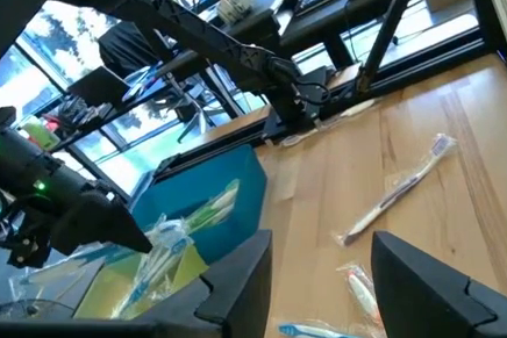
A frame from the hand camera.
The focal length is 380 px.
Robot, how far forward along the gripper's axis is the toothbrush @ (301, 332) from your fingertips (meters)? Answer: 0.213 meters
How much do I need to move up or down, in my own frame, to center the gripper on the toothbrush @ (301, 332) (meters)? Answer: down 0.223 meters
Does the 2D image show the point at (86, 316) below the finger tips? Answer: yes
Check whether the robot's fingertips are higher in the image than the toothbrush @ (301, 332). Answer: yes
